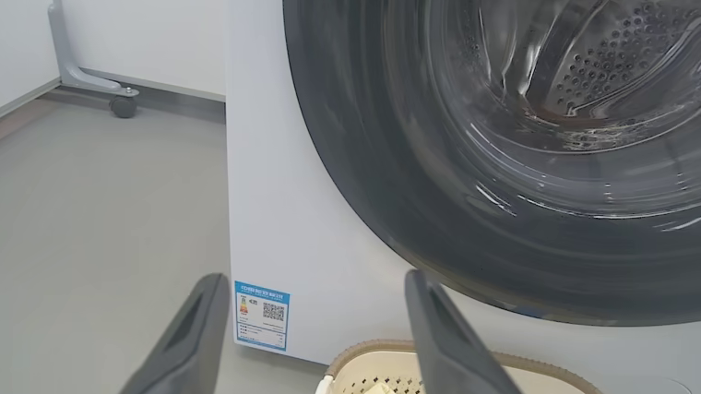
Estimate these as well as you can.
camera to the washing machine door seen at 363,187 distance pls

14.0 in

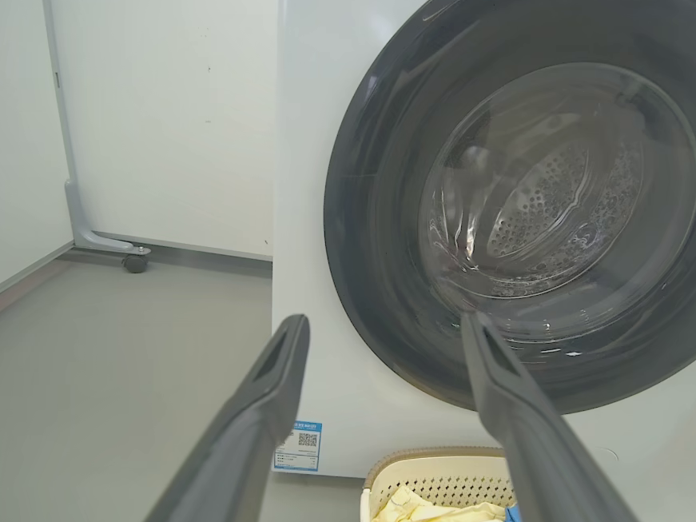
camera to the point at 149,120 distance pls

35.7 in

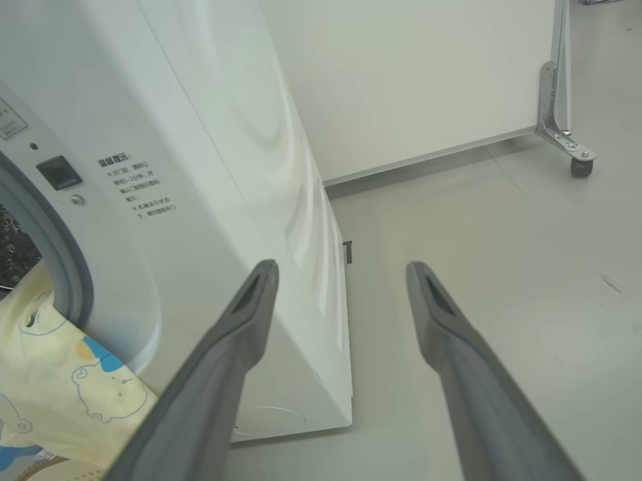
camera to the point at 176,99 distance pls

8.0 in

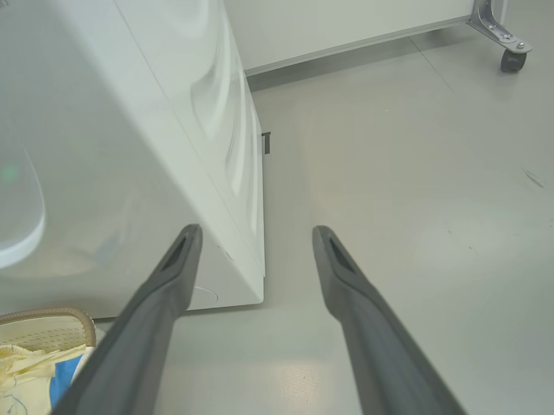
camera to the point at 457,380 distance pls

12.8 in

